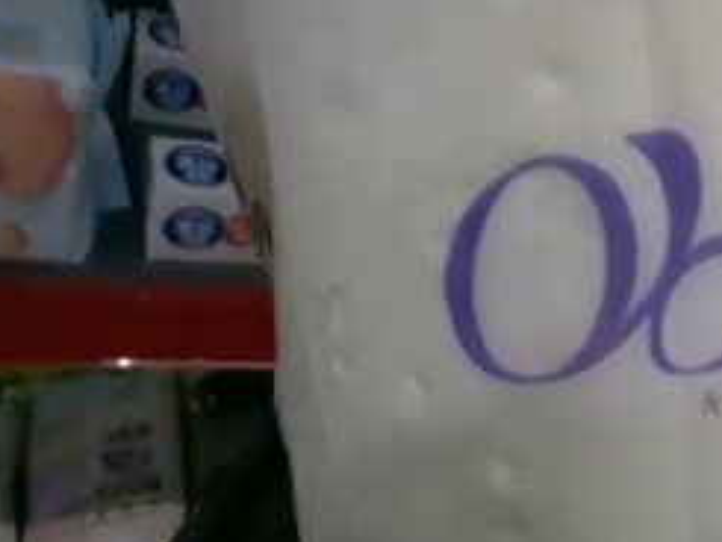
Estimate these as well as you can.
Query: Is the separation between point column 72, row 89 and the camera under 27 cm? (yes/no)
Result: no
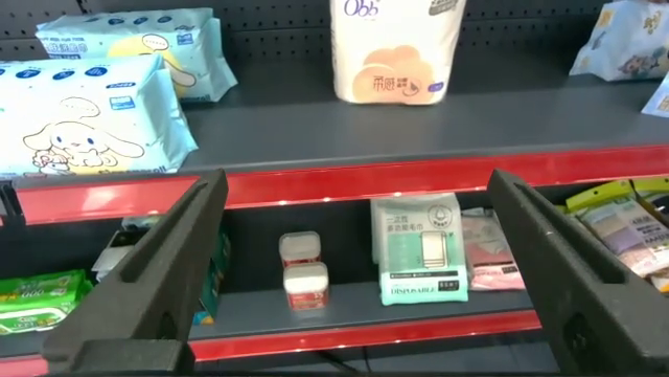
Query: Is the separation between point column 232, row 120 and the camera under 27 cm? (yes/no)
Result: no
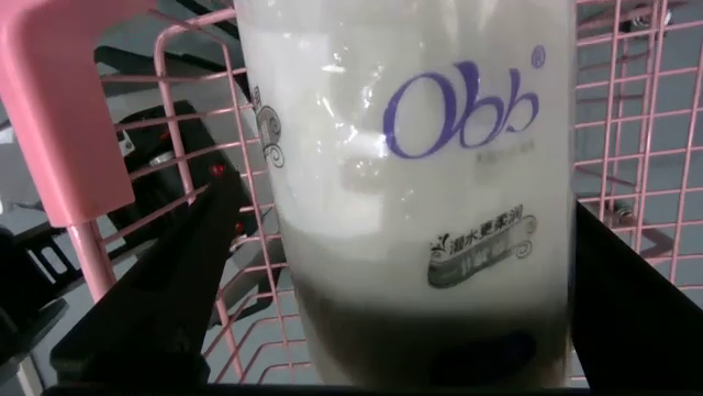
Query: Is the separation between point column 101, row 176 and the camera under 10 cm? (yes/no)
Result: no
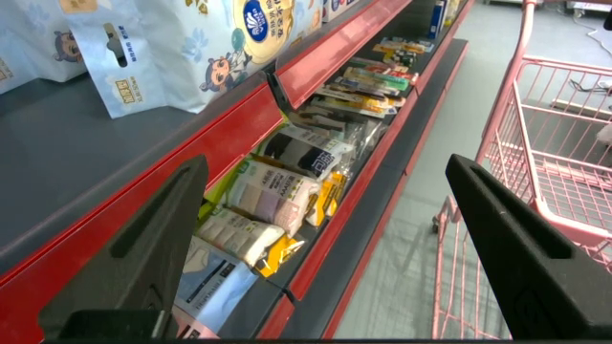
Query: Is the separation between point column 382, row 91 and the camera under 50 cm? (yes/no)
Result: no
